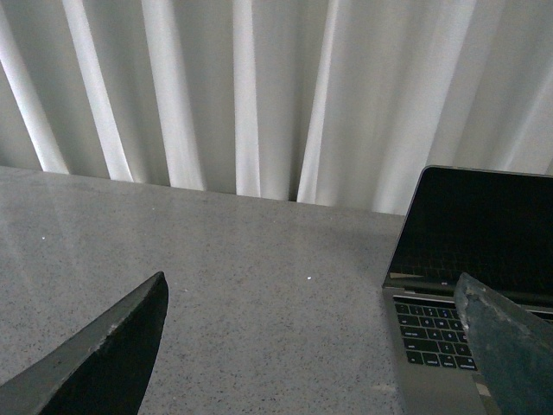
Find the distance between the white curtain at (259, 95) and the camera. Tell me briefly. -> About 58.0 centimeters.
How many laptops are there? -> Just one
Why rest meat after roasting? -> Resting lets the juices settle back through the meat so it stays moist when cut.
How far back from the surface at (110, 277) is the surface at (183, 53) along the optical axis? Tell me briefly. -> by 8.0 centimeters
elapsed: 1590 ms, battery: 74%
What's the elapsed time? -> 1590 ms
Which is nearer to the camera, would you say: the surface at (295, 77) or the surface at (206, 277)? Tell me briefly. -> That would be the surface at (206, 277).
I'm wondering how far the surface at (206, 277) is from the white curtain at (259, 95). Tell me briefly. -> Roughly 31.1 centimeters.
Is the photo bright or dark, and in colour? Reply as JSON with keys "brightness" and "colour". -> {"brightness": "bright", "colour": "muted"}
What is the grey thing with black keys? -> A laptop
